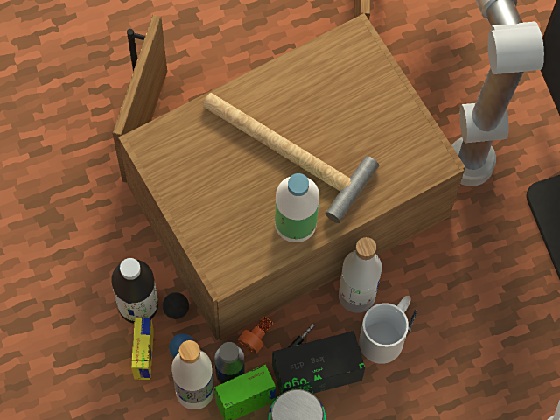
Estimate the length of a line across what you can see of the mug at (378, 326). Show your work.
Actual size ≈ 7.2 cm
Edge pixels: (362, 323), (407, 332)
Size in the image = √((407 − 362)² + (332 − 323)²) = 46 px
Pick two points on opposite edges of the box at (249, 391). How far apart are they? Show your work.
Actual size ≈ 9.0 cm
Edge pixels: (218, 406), (272, 381)
Size in the image = √((272 − 218)² + (406 − 381)²) = 60 px
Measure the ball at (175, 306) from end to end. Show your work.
Actual size ≈ 4.2 cm
Edge pixels: (175, 292), (175, 318)
Size in the image = 318 − 292 = 26 px
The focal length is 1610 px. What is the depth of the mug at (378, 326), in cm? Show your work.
Distance from the camera = focal length × actual size ÷ size in the image = 1610 × 7.2 ÷ 46 = 252.0 cm
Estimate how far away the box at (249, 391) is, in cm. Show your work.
Distance from the camera = focal length × actual size ÷ size in the image = 1610 × 9.0 ÷ 60 = 241.5 cm
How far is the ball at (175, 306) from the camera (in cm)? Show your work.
Distance from the camera = focal length × actual size ÷ size in the image = 1610 × 4.2 ÷ 26 = 260.1 cm
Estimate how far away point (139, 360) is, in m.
2.480
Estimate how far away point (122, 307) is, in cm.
251.6
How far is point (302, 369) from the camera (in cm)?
247.2
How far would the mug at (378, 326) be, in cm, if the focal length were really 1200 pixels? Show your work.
Distance from the camera = focal length × actual size ÷ size in the image = 1200 × 7.2 ÷ 46 = 187.8 cm
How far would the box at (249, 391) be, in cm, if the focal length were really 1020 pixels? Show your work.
Distance from the camera = focal length × actual size ÷ size in the image = 1020 × 9.0 ÷ 60 = 153.0 cm
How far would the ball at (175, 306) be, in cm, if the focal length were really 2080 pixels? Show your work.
Distance from the camera = focal length × actual size ÷ size in the image = 2080 × 4.2 ÷ 26 = 336.0 cm
